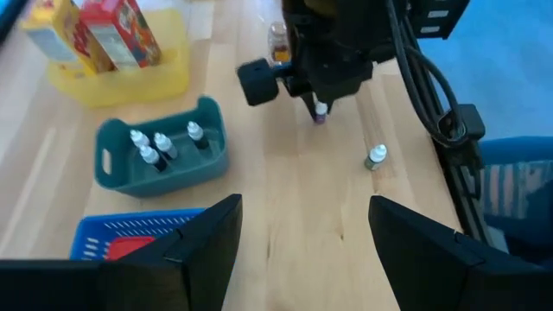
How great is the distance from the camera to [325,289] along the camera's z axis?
30.8 centimetres

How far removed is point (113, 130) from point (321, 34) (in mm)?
280

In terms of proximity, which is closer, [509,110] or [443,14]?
[443,14]

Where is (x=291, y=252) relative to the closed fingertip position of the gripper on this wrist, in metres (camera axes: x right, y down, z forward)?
(0.005, 0.091, 0.217)

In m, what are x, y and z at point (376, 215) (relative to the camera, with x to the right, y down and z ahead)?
(0.035, 0.020, 0.099)

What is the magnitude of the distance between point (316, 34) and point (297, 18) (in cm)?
2.4

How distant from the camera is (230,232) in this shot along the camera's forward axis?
0.291 ft

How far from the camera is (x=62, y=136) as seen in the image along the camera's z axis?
414mm

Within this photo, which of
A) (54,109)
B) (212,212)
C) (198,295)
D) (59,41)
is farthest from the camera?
(54,109)

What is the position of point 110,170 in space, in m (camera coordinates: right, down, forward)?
(-0.208, 0.015, 0.342)

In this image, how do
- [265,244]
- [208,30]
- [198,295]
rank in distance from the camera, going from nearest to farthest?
1. [198,295]
2. [265,244]
3. [208,30]

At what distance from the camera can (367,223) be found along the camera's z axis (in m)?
0.340

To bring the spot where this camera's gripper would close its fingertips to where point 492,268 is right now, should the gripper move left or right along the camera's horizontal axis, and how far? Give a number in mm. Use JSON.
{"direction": "right", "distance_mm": 33}

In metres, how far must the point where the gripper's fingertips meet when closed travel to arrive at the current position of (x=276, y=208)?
0.246

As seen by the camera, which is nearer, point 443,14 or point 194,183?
point 194,183

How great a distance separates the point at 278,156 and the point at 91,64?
0.305m

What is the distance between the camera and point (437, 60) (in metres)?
1.561

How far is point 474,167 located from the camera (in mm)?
339

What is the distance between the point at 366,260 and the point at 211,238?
29.1 centimetres

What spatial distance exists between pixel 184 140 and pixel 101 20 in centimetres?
18.0

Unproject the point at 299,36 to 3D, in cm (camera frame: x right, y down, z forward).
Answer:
(2.0, -12.0, 27.6)

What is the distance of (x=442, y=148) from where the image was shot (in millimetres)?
375

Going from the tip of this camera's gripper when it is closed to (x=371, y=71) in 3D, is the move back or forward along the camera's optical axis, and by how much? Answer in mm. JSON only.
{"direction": "forward", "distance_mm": 160}

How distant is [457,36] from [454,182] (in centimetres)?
171.1

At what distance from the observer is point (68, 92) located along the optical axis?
39.8cm

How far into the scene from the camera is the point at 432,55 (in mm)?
1579

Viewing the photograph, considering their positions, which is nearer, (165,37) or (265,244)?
(265,244)
